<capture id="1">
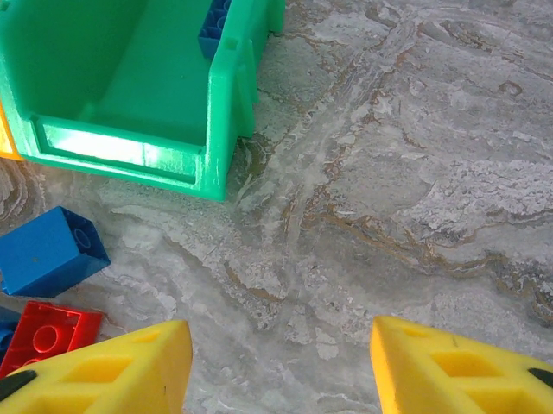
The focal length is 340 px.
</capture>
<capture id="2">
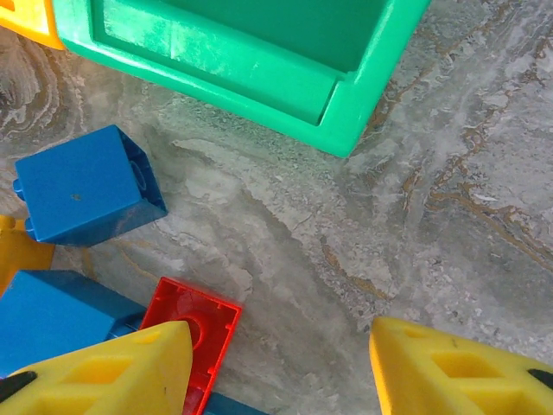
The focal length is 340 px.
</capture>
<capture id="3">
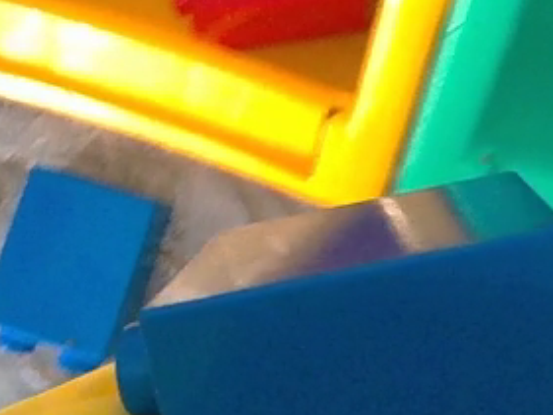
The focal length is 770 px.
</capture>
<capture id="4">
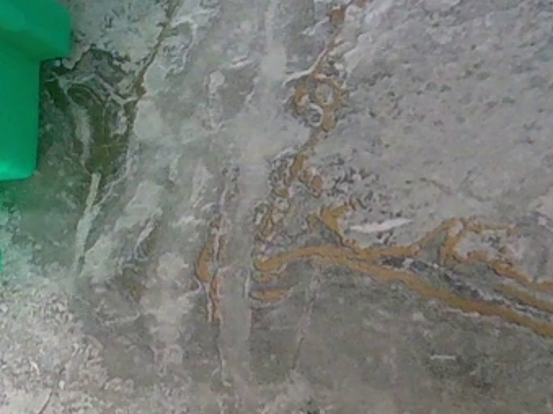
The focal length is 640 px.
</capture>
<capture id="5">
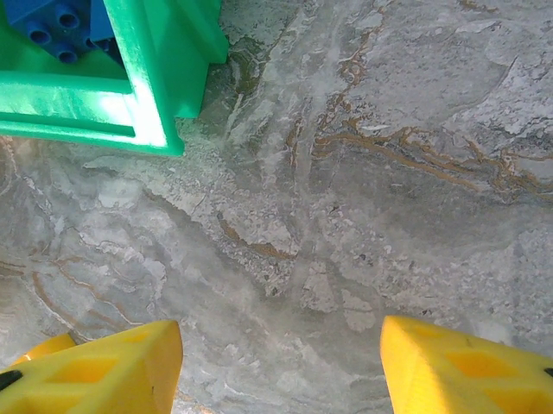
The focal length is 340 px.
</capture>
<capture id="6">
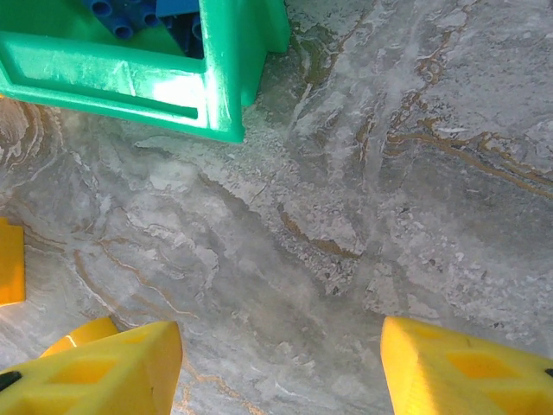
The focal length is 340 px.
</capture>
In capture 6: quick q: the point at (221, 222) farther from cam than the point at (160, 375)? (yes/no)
yes

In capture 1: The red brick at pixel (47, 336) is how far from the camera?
The red brick at pixel (47, 336) lies at roughly 17.1 centimeters from the camera.

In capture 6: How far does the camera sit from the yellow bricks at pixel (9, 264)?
The range from the camera to the yellow bricks at pixel (9, 264) is 16.3 centimeters.

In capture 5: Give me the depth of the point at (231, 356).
The point at (231, 356) lies at roughly 14.1 centimeters from the camera.

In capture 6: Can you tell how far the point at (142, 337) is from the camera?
From where the picture was taken, the point at (142, 337) is about 7.9 centimeters away.

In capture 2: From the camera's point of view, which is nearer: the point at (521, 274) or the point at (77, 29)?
Weighing the point at (521, 274) against the point at (77, 29) for camera distance, the nearer is the point at (77, 29).

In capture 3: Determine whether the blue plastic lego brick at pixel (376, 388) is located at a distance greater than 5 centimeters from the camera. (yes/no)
yes

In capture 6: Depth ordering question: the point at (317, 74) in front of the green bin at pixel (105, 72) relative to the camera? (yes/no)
no

